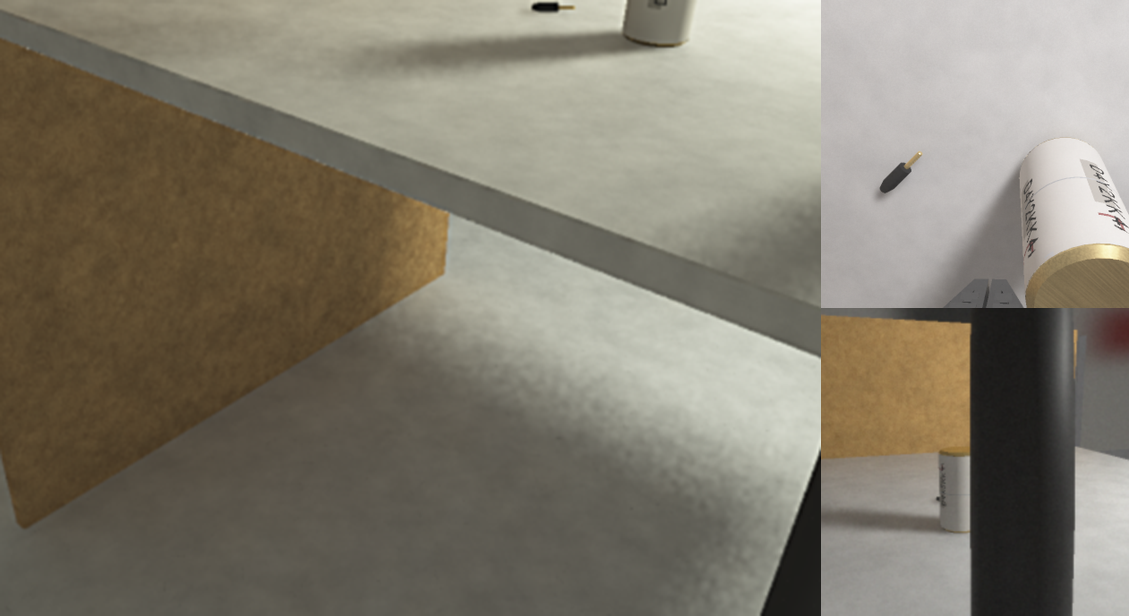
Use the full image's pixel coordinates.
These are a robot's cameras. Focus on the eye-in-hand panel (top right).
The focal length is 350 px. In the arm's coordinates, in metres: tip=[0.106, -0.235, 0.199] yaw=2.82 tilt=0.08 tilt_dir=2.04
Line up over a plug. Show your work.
Plug: pixel (899, 174)
Spot straight below the gripper: (1002, 97)
Error right in the image ≈ -0.076 m
Error up in the image ≈ -0.056 m
Image right, in the arm's axes = (cos(yaw), sin(yaw)) = (cos(2.82), sin(2.82)) = (-0.949, 0.316)
Image up, in the arm's axes = (-sin(yaw), cos(yaw)) = (-0.316, -0.949)
Move = error right * image right + error up * image up = -0.076 * (-0.949, 0.316) + (-0.056) * (-0.316, -0.949) = (0.090, 0.029) m
Goal = tip + move = (0.106, -0.235) + (0.090, 0.029) = (0.196, -0.206) m
Length of the move = sqrt(0.090^2 + 0.029^2) = 0.095 m
Lined up already (within 0.02 m)? 0.095 >= 0.02, so no
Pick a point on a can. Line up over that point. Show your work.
Can: pixel (1079, 234)
Spot straight below the gripper: (1002, 97)
Error right in the image ≈ 0.038 m
Error up in the image ≈ -0.029 m
Image right, in the arm's axes = (cos(yaw), sin(yaw)) = (cos(2.82), sin(2.82)) = (-0.949, 0.316)
Image up, in the arm's axes = (-sin(yaw), cos(yaw)) = (-0.316, -0.949)
Move = error right * image right + error up * image up = 0.038 * (-0.949, 0.316) + (-0.029) * (-0.316, -0.949) = (-0.027, 0.040) m
Goal = tip + move = (0.106, -0.235) + (-0.027, 0.040) = (0.079, -0.195) m
Length of the move = sqrt((-0.027)^2 + 0.040^2) = 0.048 m
Lined up already (within 0.02 m)? 0.048 >= 0.02, so no
